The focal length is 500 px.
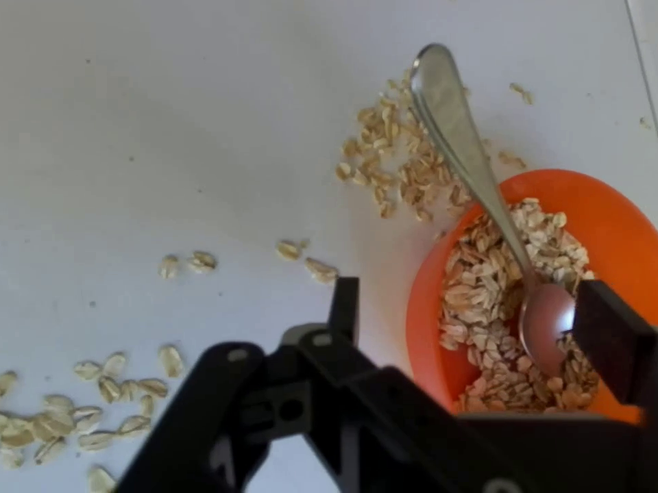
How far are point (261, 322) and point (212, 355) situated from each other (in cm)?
7.8

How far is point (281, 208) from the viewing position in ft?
0.660

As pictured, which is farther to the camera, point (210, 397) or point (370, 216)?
point (370, 216)

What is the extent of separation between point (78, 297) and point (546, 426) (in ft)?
0.501

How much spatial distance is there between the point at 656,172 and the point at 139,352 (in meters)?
0.271

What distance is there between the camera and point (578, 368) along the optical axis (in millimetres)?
216

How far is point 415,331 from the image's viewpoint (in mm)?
196

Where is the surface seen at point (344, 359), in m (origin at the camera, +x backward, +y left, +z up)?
(-0.112, -0.004, -0.025)

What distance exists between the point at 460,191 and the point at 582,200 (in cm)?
5.2

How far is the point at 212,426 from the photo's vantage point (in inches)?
3.61

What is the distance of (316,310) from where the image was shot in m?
0.198

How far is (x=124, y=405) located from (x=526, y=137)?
20.8cm

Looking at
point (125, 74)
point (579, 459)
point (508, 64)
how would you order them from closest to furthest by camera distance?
point (579, 459) → point (125, 74) → point (508, 64)

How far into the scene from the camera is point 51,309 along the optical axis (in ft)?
0.574

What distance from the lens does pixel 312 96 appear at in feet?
0.699

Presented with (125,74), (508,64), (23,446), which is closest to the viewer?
(23,446)

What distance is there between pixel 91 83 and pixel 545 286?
0.651 ft

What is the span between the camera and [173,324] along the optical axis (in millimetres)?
184

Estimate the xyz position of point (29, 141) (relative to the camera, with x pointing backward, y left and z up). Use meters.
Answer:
(-0.182, 0.101, 0.036)

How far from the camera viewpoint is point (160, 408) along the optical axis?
178mm

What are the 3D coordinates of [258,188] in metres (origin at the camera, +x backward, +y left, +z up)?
(-0.200, 0.027, 0.023)

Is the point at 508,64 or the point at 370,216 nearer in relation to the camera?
the point at 370,216

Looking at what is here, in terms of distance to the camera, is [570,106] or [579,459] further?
[570,106]
